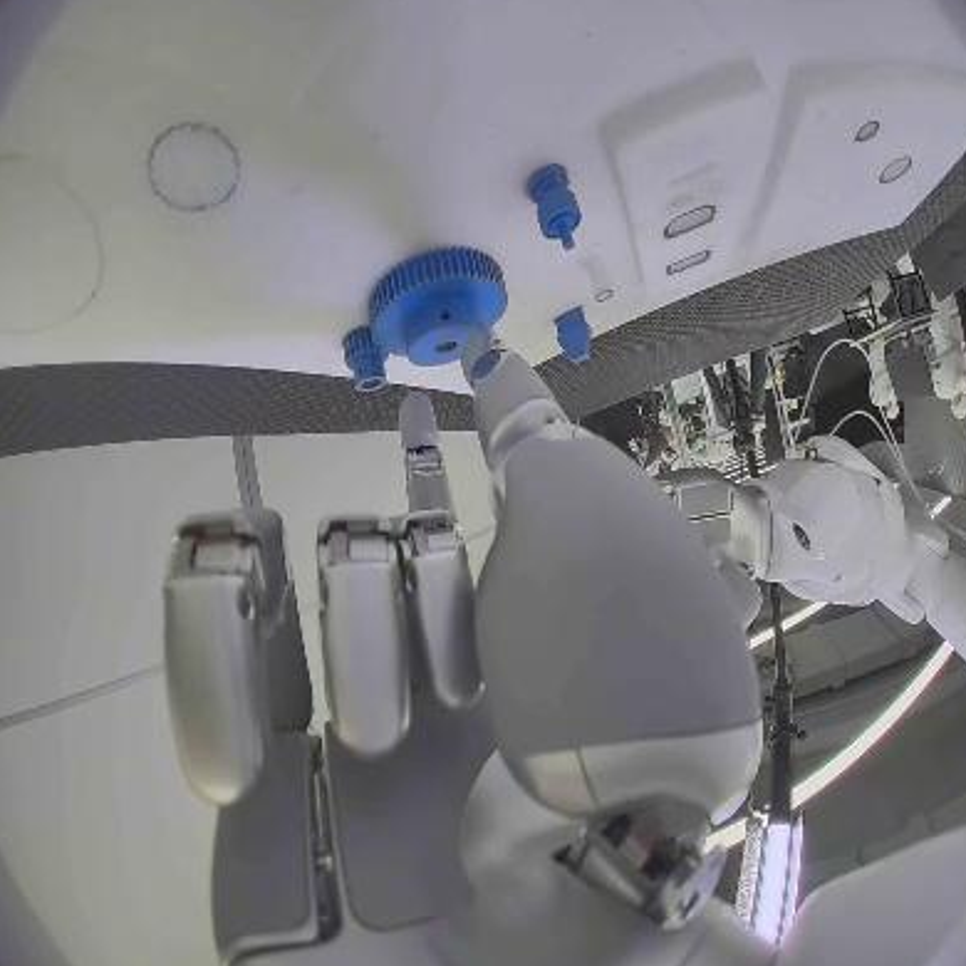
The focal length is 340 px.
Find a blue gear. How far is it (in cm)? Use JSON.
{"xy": [427, 308], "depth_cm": 12.5}
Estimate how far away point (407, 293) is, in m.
0.12
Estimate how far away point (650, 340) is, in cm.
30.9
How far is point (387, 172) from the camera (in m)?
0.08
